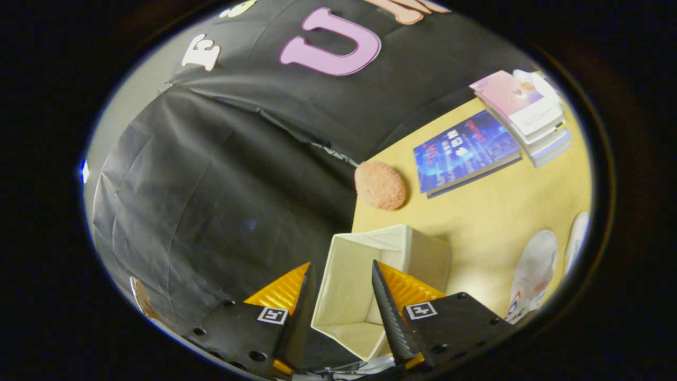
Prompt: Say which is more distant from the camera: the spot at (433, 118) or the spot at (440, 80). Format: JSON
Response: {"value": "spot at (433, 118)"}

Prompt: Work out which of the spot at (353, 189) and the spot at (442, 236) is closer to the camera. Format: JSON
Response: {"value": "spot at (442, 236)"}

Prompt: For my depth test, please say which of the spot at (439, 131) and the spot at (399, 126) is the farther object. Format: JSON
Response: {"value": "spot at (399, 126)"}

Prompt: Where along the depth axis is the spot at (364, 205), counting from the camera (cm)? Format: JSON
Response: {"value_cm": 61.9}

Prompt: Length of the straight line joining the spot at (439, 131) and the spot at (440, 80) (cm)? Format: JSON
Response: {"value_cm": 22.6}

